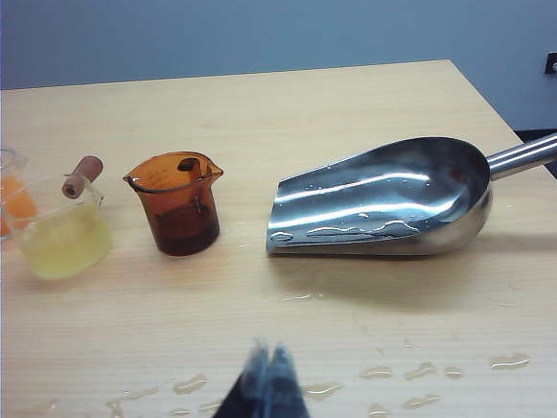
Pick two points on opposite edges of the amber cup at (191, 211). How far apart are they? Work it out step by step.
Actual size ≈ 7.9 cm
Opposite edges: (162, 154), (208, 245)
Apparent size = √((208 - 162)² + (245 - 154)²) = 102 px
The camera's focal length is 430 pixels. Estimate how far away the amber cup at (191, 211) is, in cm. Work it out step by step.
Depth = focal length · actual size / apparent size = 430 · 7.9 / 102 = 33.3 cm
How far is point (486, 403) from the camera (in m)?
0.220
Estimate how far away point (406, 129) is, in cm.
48.5
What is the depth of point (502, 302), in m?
0.273
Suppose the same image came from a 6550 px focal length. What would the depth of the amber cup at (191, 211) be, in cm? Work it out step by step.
Depth = focal length · actual size / apparent size = 6550 · 7.9 / 102 = 507.3 cm
